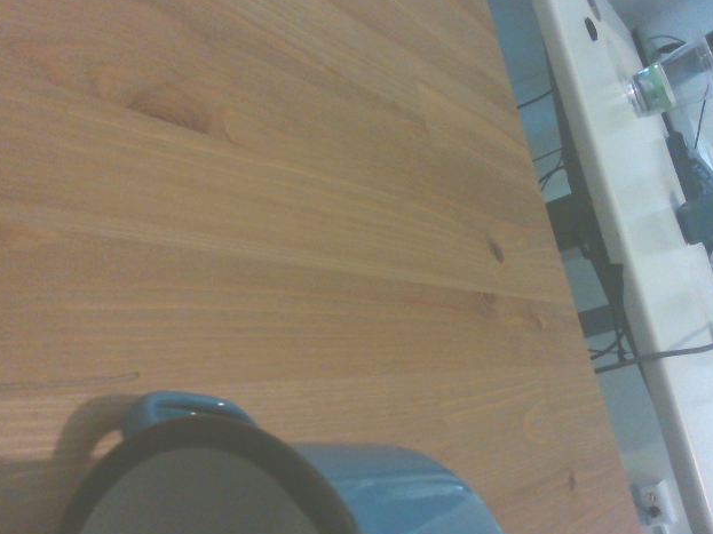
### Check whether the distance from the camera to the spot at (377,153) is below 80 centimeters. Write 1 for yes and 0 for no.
1

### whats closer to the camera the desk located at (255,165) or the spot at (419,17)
desk located at (255,165)

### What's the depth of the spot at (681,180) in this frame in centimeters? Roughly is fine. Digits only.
114

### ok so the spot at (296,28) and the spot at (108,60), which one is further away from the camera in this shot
spot at (296,28)

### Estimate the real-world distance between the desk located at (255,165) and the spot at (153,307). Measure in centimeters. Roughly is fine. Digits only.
8

